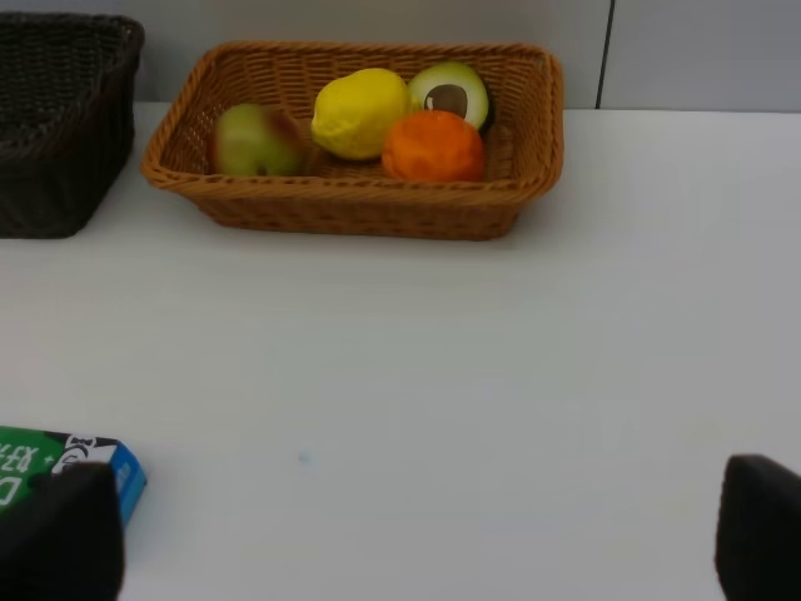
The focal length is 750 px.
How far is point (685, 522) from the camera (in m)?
0.394
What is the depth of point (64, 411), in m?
0.468
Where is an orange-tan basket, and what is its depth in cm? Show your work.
Position in the image: (356, 208)
Opposite edges: (152, 138), (564, 143)
Size in the image = sqrt((564 - 152)**2 + (143 - 138)**2) = 412 px
Real size ~ 29.4 cm
Distance = focal length * real size / size in the image = 750 * 29.4 / 412 = 53.5 cm
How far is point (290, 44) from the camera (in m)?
0.631
